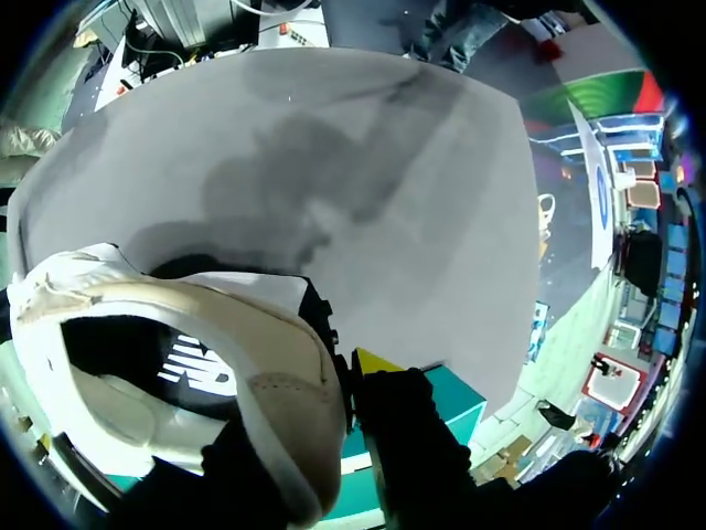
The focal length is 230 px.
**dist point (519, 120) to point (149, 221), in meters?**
~0.855 m

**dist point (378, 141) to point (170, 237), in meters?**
~0.352 m

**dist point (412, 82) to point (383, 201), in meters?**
~0.256 m

